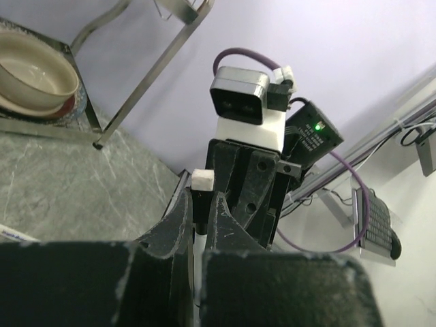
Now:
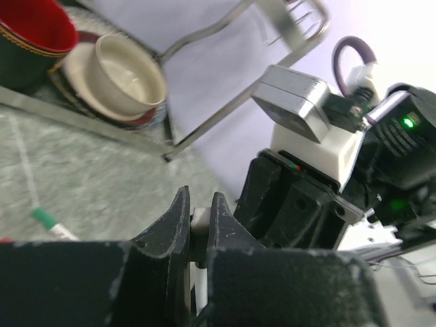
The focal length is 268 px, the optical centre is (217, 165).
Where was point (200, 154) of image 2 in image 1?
[134, 137]
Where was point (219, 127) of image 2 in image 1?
[146, 107]
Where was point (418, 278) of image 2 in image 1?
[341, 202]
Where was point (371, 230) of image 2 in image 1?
hidden
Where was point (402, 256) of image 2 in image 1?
[325, 186]
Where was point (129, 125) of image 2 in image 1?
[47, 119]
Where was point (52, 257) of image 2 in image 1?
on the gripper
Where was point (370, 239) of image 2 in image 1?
hidden
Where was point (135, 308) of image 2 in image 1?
on the gripper
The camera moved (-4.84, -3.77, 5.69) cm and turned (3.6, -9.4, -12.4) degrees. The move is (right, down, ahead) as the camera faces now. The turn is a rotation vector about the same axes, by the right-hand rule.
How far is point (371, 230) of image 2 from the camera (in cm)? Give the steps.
In image 1: hidden, so can't triangulate
Estimated depth ~ 46.3 cm
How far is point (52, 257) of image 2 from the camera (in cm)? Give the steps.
In image 1: it moves with the camera, so can't triangulate
Estimated depth ~ 3.3 cm
